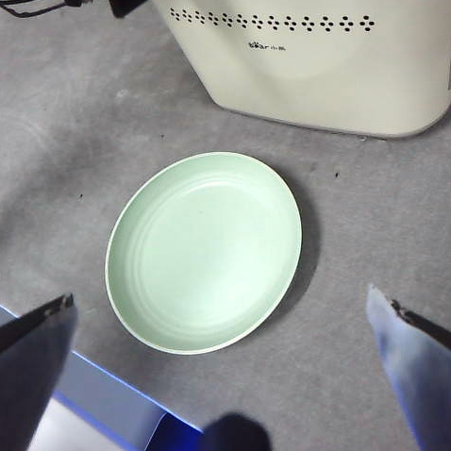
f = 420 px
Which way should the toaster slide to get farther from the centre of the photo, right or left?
right
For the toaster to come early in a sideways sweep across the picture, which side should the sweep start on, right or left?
right
